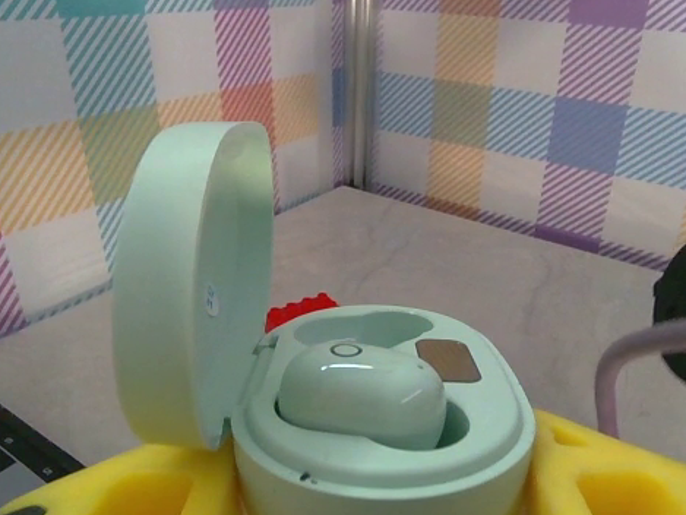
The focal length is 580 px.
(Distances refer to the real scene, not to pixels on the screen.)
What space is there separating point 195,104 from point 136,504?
0.626 m

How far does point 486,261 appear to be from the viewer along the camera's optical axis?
0.650m

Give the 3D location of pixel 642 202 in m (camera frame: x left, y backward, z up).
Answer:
(-0.373, -0.687, 0.068)

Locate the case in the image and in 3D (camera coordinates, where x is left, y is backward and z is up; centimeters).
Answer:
(382, 463), at (-0.4, -6.1, -2.1)

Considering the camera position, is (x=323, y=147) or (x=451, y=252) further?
(x=323, y=147)

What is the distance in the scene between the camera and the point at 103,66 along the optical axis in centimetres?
54.8

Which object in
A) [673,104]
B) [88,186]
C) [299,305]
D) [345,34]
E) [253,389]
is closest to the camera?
[253,389]

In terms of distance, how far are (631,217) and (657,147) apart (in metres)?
0.094

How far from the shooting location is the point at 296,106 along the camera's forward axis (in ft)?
2.569

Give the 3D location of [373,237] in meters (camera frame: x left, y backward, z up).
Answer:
(-0.038, -0.702, 0.025)

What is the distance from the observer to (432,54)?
2.583 feet

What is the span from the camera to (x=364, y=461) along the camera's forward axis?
0.201ft

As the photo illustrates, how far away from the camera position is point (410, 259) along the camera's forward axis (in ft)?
2.143

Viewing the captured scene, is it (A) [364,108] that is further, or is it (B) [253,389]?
(A) [364,108]

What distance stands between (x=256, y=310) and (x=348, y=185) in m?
0.844

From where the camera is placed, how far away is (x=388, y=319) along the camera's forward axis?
0.339 feet

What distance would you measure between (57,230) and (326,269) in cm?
26.5

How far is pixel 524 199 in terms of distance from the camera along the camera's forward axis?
783mm
